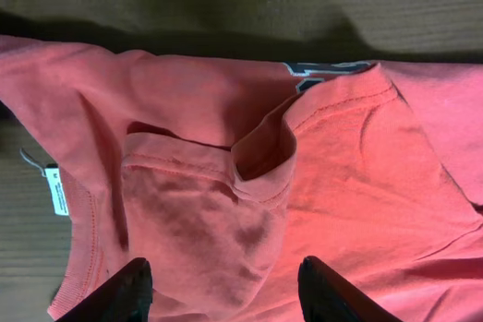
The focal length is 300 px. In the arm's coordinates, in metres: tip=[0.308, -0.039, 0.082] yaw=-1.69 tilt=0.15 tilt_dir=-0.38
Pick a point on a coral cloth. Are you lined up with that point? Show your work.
Coral cloth: at (235, 175)
Spot straight below the gripper: (219, 187)
Gap right in the image ~ 0.008 m
Gap up in the image ~ 0.008 m
Image right, in the arm's axes = (cos(yaw), sin(yaw)) = (cos(-1.69), sin(-1.69)) = (-0.119, -0.993)
Image up, in the arm's axes = (-sin(yaw), cos(yaw)) = (0.993, -0.119)
Move = gap right * image right + gap up * image up = 0.008 * (-0.119, -0.993) + 0.008 * (0.993, -0.119) = (0.007, -0.009) m
New position = tip + move = (0.308, -0.039) + (0.007, -0.009) = (0.315, -0.048) m
Distance to move = sqrt(0.007**2 + (-0.009)**2) = 0.011 m
Lined up (within 0.02 m)? 0.011 < 0.02, so yes
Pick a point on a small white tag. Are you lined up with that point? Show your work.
Small white tag: at (52, 172)
Spot straight below the gripper: (219, 187)
Gap right in the image ~ -0.101 m
Gap up in the image ~ 0.002 m
Image right, in the arm's axes = (cos(yaw), sin(yaw)) = (cos(-1.69), sin(-1.69)) = (-0.119, -0.993)
Image up, in the arm's axes = (-sin(yaw), cos(yaw)) = (0.993, -0.119)
Move = gap right * image right + gap up * image up = -0.101 * (-0.119, -0.993) + 0.002 * (0.993, -0.119) = (0.014, 0.100) m
New position = tip + move = (0.308, -0.039) + (0.014, 0.100) = (0.322, 0.061) m
Distance to move = sqrt(0.014**2 + 0.100**2) = 0.101 m
Lined up (within 0.02 m)? 0.101 >= 0.02, so no
